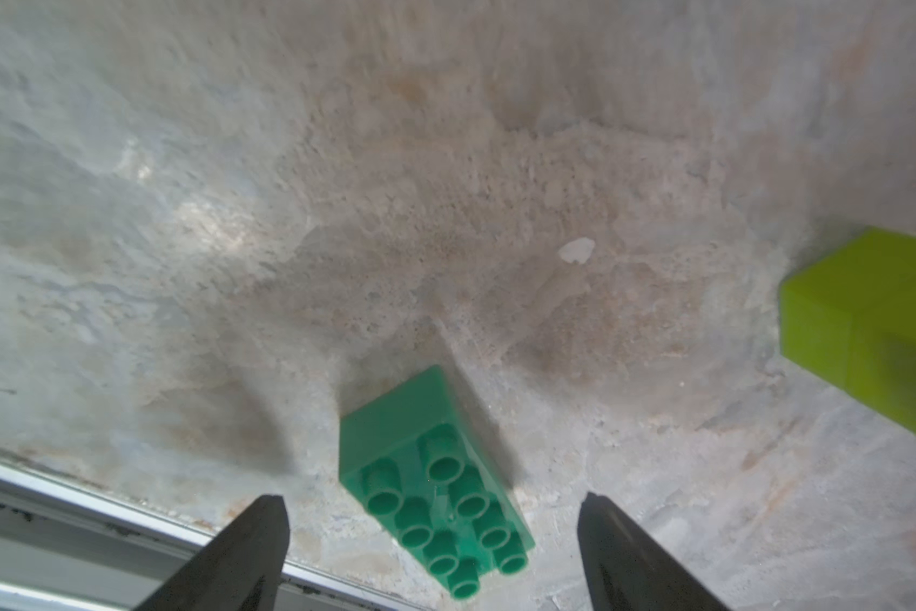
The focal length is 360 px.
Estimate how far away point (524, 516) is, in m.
0.13
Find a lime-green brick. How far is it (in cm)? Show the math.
Pixel: (415, 470)
Edges: (378, 521), (489, 461)
Size in the image = sqrt((489 - 378)**2 + (521 - 461)**2) = 126 px
Actual size ~ 2.9 cm
Distance from the camera = focal length * actual size / size in the image = 360 * 2.9 / 126 = 8.3 cm
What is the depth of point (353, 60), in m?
0.06
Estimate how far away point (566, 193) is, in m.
0.08
